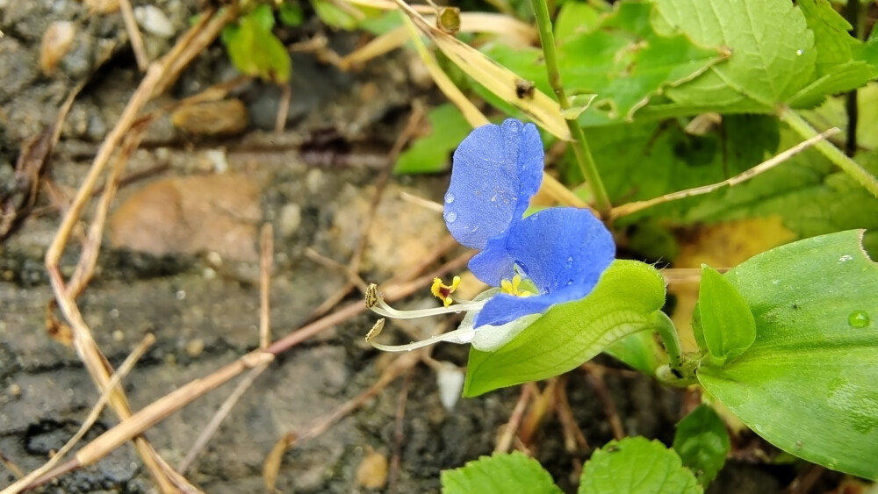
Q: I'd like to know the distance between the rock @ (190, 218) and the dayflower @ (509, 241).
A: 2.1 inches.
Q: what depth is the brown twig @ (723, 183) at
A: 5.0 inches.
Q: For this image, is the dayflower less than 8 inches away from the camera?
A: Yes.
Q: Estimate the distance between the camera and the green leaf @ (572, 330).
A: 4.3 inches.
